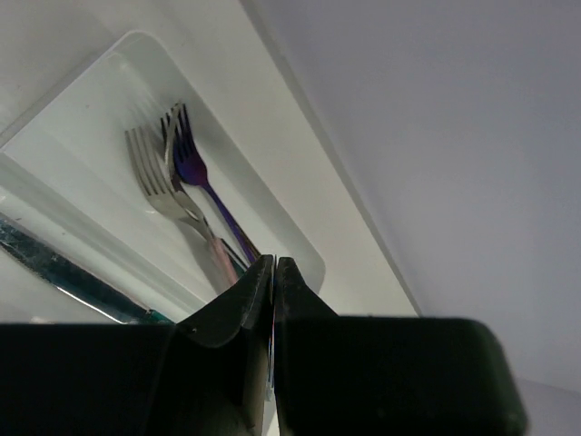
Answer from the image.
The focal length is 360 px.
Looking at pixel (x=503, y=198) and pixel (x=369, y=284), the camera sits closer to pixel (x=503, y=198).
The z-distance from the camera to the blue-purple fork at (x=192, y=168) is 25 centimeters.
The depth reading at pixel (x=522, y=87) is 29 centimeters.
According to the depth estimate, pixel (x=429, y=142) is 38 centimeters from the camera.
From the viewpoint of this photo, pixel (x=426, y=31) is 29 centimeters away.
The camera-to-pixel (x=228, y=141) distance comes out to 26 centimeters.
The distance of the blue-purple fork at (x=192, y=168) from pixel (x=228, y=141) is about 3 centimeters.
